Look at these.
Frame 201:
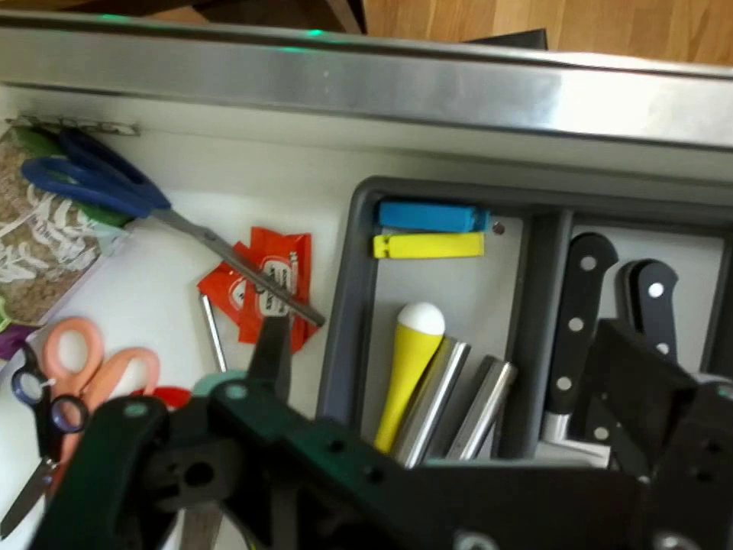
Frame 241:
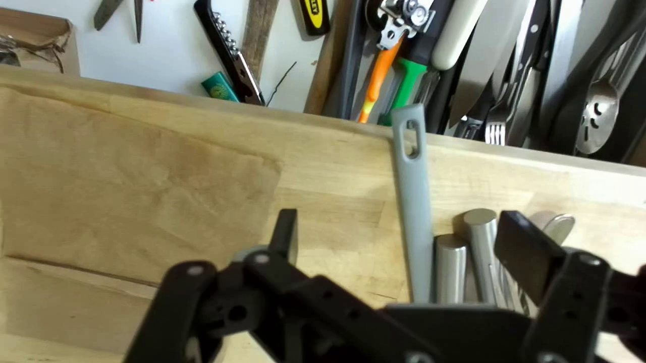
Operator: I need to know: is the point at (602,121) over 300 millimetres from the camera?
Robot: Yes.
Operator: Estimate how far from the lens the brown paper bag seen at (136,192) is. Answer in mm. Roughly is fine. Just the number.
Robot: 240
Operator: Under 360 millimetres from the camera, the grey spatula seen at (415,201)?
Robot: Yes.
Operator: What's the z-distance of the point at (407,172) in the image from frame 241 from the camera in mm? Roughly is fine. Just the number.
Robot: 239
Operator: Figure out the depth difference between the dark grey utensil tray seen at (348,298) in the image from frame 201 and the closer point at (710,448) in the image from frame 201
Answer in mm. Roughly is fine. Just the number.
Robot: 224
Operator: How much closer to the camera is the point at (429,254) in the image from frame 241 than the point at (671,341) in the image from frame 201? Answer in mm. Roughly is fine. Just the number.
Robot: 42
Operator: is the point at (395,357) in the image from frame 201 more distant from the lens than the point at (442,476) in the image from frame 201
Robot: Yes.
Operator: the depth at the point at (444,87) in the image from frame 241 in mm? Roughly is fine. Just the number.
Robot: 399
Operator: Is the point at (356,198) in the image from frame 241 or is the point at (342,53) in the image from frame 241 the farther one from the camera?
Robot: point at (342,53) in the image from frame 241
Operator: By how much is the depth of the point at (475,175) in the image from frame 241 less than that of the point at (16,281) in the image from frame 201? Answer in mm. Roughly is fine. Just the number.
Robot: 86
